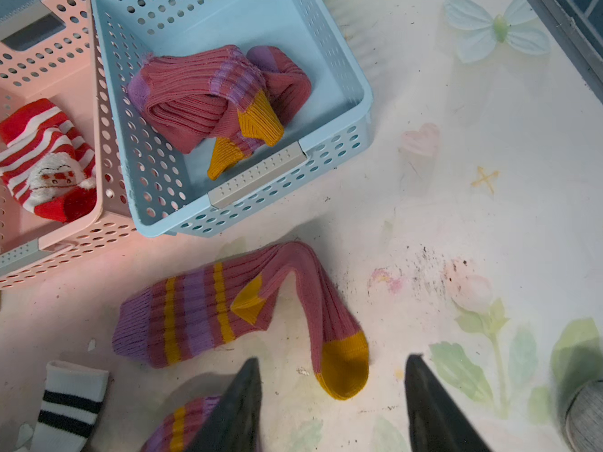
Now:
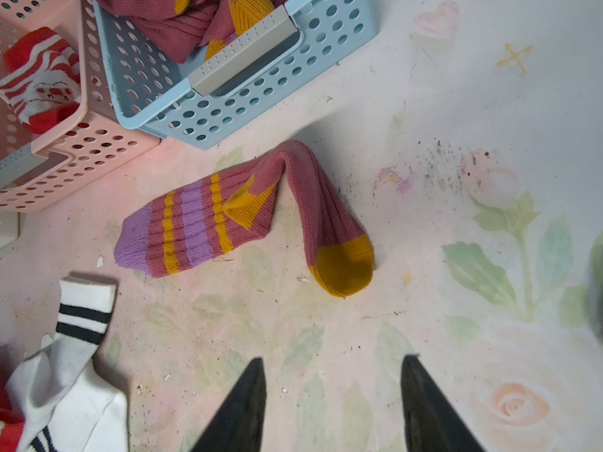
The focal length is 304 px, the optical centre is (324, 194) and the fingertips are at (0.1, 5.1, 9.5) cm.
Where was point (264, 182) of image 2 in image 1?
[269, 281]
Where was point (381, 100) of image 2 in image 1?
[374, 205]
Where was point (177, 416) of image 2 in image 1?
out of view
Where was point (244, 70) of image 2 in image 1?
[255, 180]
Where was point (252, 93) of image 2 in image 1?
[259, 196]
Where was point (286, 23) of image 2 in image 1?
[300, 157]
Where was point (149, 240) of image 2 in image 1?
[150, 329]
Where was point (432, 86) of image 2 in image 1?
[418, 197]
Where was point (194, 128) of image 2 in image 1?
[202, 225]
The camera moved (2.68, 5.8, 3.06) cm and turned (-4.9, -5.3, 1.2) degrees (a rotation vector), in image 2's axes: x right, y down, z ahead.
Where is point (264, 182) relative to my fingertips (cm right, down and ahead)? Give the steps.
Match in image 1: (269, 281)
Lens distortion: small, but non-square pixels can throw off triangulation
Depth ≈ 22.6 cm
Right of the camera = (x - centre x) · depth / focal length = (264 - 324) · 22.6 / 304 = -4.5 cm
Down from the camera = (y - centre y) · depth / focal length = (182 - 194) · 22.6 / 304 = -0.9 cm
From the fingertips = (right, down, depth) - fingertips = (-4.5, -0.9, 22.6) - (0.1, 5.1, 9.5) = (-4.6, -6.0, 13.1) cm
Would the fingertips close on that exact spot? no
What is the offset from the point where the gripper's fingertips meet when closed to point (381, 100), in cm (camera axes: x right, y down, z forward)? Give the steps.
Match in image 1: (374, 205)
Lens distortion: small, but non-square pixels can throw off triangulation
Depth ≈ 25.9 cm
Right of the camera ≈ 4.9 cm
Down from the camera ≈ -7.5 cm
From the fingertips = (right, down, depth) - fingertips = (4.9, -7.5, 25.9) - (0.1, 5.1, 9.5) = (4.8, -12.6, 16.4) cm
Would the fingertips close on that exact spot? no
